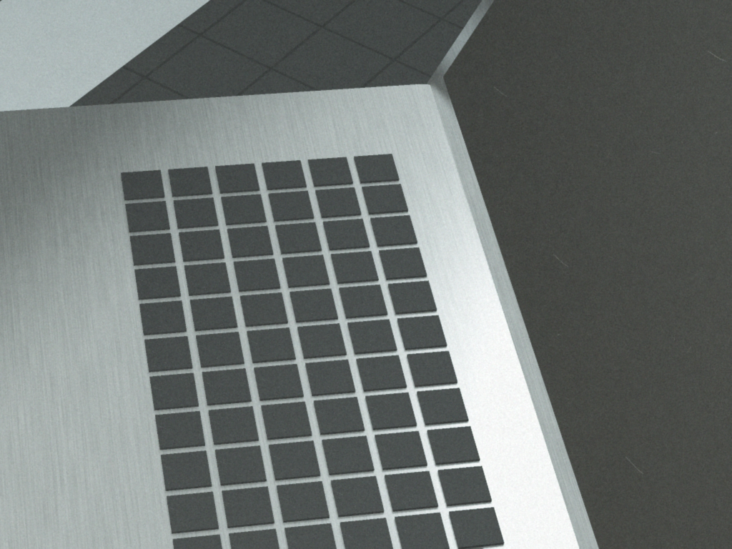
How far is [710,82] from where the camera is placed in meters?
0.698

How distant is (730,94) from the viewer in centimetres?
68.6

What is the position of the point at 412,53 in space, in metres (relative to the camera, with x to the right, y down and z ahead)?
(0.021, -0.098, 0.916)

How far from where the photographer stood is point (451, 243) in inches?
31.81

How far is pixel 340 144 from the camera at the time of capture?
0.848 m

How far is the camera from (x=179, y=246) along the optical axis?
0.797 meters

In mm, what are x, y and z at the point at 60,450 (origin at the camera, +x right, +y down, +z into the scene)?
(-106, 61, 718)

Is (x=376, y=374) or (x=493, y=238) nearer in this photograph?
(x=376, y=374)

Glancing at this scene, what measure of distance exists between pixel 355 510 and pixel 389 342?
8.2 centimetres

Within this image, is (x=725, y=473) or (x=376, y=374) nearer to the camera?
(x=725, y=473)

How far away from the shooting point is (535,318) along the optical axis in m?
0.759

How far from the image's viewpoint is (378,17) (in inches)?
36.78

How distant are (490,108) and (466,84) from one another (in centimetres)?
2.7

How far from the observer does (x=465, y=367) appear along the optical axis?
2.490 feet

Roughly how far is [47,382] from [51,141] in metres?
0.136

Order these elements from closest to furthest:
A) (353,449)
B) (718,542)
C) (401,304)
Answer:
(718,542) → (353,449) → (401,304)

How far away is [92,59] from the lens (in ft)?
2.952

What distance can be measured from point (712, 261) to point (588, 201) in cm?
8.4

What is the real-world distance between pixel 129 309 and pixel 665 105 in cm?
21.3

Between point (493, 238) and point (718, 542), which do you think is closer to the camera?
point (718, 542)

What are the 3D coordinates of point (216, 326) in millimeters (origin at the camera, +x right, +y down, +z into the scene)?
(-56, 19, 765)

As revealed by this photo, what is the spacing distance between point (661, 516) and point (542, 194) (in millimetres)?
159

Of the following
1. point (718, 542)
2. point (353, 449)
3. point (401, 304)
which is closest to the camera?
point (718, 542)
